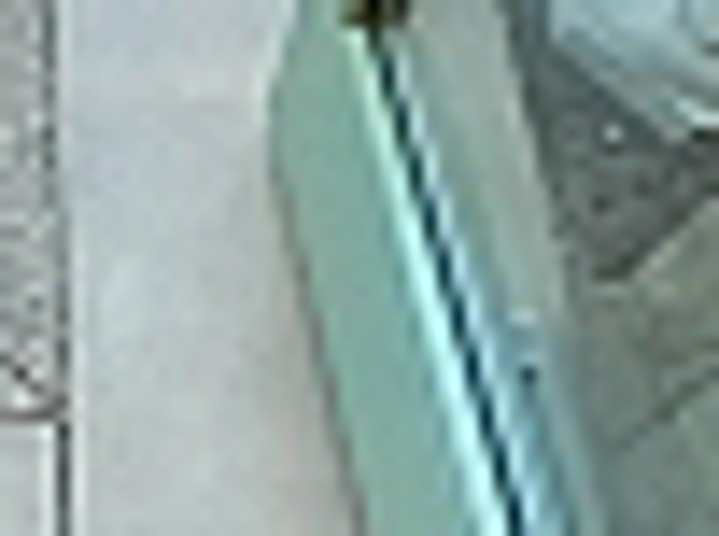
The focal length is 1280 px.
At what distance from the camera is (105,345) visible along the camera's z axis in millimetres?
1055

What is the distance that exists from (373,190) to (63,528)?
0.353 m

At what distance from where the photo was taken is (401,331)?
947 millimetres

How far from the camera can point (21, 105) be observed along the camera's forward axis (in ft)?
3.756

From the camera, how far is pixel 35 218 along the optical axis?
3.586 ft

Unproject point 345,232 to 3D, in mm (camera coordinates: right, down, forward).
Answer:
(-13, -28, 1024)

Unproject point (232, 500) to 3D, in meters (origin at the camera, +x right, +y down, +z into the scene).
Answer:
(-0.101, 0.185, 1.012)

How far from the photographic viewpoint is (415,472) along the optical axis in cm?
92.6

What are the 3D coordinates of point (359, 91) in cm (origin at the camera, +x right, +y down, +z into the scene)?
(-0.3, -13.5, 99.9)

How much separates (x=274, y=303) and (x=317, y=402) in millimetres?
94

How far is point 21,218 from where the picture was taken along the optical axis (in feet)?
3.573

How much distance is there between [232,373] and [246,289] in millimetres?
82

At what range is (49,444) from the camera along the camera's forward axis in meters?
0.997

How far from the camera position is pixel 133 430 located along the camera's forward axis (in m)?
1.023

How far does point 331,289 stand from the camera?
1.060m
